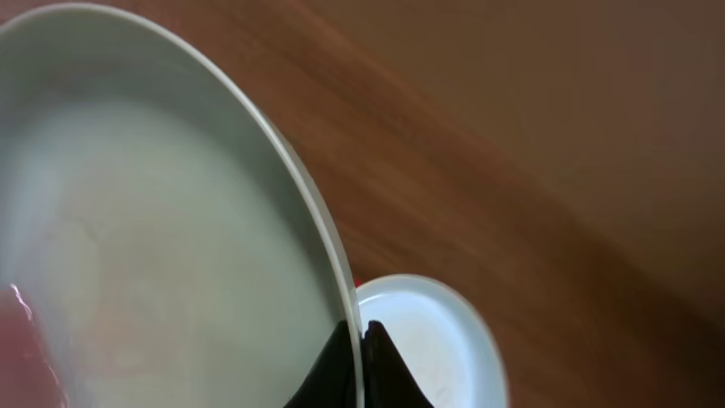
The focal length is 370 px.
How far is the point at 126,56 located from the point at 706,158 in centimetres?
58.0

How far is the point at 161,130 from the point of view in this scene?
115mm

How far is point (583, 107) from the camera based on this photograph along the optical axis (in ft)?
1.41

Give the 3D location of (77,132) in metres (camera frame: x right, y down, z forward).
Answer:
(-0.096, -0.024, 0.124)

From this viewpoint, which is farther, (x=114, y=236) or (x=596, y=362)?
(x=596, y=362)

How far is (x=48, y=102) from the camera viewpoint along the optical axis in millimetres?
123

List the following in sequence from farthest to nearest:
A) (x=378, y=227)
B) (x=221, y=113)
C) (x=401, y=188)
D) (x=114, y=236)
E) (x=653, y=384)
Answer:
1. (x=653, y=384)
2. (x=401, y=188)
3. (x=378, y=227)
4. (x=114, y=236)
5. (x=221, y=113)

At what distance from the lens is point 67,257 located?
0.14 m

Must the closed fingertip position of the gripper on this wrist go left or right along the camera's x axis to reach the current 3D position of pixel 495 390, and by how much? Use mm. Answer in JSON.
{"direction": "right", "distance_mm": 121}

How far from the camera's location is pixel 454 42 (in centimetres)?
41.5

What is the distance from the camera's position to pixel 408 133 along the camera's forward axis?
0.45m

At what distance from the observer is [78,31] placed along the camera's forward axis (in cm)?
10.7

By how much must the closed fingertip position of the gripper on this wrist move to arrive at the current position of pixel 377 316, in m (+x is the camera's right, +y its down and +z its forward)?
(0.016, 0.060, 0.211)

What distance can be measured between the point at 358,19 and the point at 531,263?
1.244ft

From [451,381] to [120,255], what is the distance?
29.0 centimetres

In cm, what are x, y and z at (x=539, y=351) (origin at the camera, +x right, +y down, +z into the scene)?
(21.3, 17.6, 43.0)

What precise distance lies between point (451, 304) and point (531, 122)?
0.27 metres

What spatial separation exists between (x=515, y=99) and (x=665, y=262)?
1.322ft

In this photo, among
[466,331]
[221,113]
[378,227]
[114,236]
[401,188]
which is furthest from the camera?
[401,188]

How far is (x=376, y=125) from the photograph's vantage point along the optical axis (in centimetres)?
42.6

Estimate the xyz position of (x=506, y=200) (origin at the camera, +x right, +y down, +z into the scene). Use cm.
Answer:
(20.6, -0.4, 51.2)

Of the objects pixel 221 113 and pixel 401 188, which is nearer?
pixel 221 113

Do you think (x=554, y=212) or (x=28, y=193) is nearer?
(x=28, y=193)

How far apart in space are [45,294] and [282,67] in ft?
0.98

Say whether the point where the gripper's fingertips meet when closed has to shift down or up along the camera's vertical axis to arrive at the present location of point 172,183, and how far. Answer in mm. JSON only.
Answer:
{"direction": "up", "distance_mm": 41}

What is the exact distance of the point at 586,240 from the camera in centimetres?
59.0

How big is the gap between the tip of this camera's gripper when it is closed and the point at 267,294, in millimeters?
34
